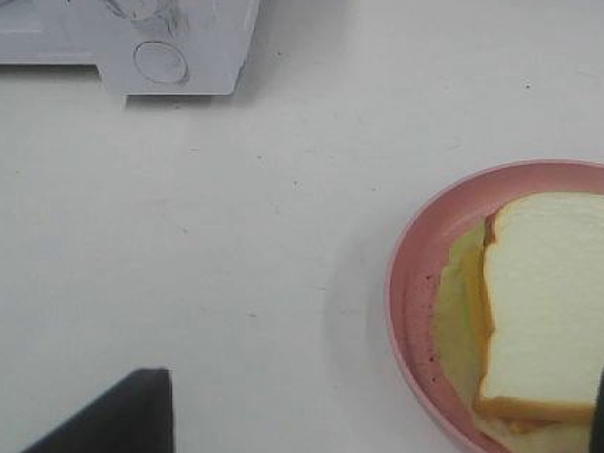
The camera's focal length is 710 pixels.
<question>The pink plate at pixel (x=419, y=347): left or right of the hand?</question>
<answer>Right.</answer>
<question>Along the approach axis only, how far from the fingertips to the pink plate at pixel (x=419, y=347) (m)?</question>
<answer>0.245m.</answer>
